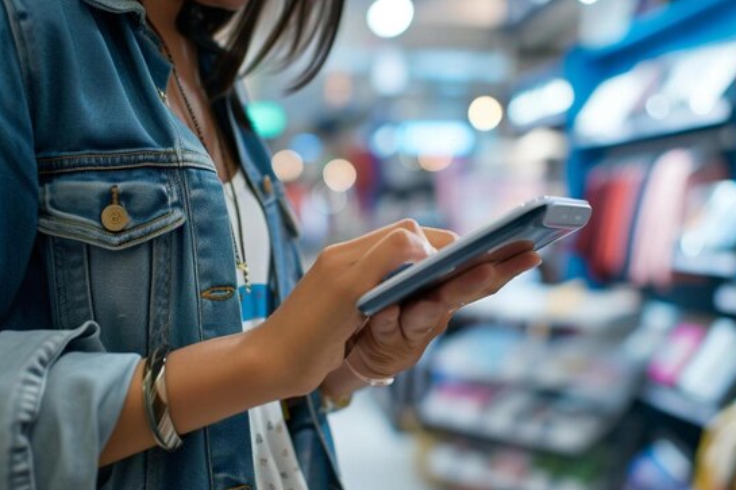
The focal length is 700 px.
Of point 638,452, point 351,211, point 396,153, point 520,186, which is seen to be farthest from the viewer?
point 351,211

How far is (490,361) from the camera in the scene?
340 cm

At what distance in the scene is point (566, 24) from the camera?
5.72m

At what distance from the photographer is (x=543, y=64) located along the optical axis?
6.33 meters

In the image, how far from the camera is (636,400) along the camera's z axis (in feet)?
10.3

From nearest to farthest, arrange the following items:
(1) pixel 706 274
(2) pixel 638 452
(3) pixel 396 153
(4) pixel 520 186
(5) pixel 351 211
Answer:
(1) pixel 706 274, (2) pixel 638 452, (4) pixel 520 186, (3) pixel 396 153, (5) pixel 351 211

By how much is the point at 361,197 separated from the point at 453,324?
16.1 feet

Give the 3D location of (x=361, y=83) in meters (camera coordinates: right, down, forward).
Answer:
(-0.10, -2.32, 10.08)

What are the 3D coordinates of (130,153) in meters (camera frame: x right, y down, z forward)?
(-0.23, -0.09, 0.68)

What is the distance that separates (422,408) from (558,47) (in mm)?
3950

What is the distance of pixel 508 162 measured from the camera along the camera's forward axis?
475 centimetres

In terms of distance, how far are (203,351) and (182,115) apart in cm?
38

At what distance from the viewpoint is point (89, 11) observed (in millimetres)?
706

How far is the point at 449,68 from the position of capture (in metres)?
7.52

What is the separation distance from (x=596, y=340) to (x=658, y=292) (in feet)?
1.24

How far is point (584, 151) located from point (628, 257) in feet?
2.79

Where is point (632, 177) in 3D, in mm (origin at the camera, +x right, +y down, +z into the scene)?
(1271, -324, 3362)

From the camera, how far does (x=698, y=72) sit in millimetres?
2868

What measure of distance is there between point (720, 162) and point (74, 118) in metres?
2.84

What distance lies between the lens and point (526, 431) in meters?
3.13

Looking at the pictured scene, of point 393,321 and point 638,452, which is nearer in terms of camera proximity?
point 393,321

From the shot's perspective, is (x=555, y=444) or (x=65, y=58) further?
(x=555, y=444)
